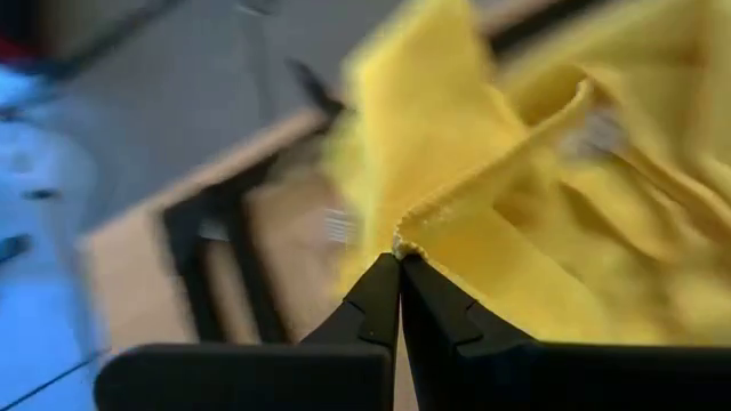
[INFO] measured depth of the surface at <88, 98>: 1.69 m
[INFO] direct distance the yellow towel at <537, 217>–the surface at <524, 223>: 0.01 m
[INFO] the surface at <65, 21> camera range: 1.79 m
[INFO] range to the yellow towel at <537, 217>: 0.25 m
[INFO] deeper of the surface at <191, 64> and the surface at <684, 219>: the surface at <191, 64>
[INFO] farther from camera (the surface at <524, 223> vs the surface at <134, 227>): the surface at <134, 227>
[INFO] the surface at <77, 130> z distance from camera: 1.69 m
